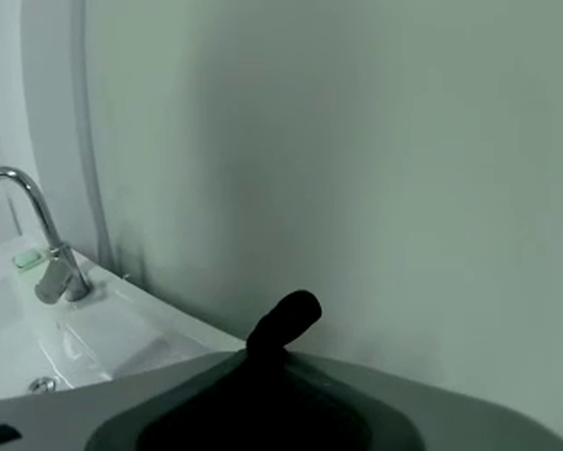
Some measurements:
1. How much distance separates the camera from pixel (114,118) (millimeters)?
497 mm
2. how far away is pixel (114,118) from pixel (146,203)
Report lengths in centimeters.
20.5 cm
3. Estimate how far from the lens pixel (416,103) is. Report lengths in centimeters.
24.6 cm
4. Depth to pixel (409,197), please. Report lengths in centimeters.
28.4 cm
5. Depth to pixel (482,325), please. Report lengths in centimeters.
28.5 cm
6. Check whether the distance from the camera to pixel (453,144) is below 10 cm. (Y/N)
N
